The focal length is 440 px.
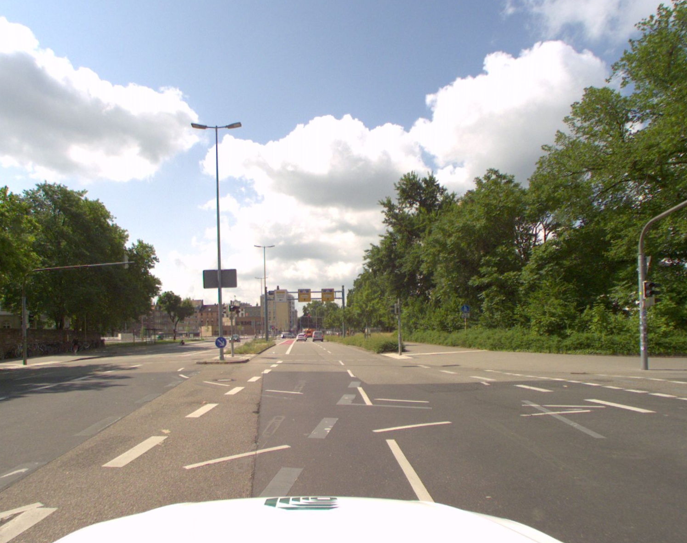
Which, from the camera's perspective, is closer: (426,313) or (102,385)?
(102,385)

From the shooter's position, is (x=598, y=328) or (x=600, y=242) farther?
(x=600, y=242)

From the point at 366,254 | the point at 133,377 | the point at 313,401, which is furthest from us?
the point at 366,254

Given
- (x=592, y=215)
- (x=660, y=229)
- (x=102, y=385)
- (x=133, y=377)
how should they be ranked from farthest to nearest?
(x=592, y=215), (x=660, y=229), (x=133, y=377), (x=102, y=385)

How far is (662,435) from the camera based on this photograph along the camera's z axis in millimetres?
6360

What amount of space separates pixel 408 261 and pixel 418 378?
34805 millimetres

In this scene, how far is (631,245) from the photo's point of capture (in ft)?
75.8

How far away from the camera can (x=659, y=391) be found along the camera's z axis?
414 inches

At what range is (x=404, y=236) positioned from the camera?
52253 millimetres

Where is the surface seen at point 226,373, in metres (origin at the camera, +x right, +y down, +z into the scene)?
(-4.41, 3.71, 15.78)

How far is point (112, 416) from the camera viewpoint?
7.47 metres

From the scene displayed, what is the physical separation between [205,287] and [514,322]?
1930 centimetres

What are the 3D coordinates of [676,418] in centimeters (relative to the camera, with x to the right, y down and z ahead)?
(520, 234, 744)

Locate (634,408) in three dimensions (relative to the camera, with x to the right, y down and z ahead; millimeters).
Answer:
(5128, 2455, 8327)

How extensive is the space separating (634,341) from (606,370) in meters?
6.99

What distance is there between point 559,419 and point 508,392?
327 centimetres

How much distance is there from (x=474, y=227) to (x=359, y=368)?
665 inches

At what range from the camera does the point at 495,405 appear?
8.85 metres

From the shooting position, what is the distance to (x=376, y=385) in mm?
12255

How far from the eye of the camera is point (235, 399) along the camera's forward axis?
937cm

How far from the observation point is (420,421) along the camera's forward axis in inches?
284

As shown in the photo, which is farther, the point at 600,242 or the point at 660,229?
the point at 600,242

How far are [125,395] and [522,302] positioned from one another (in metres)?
24.4
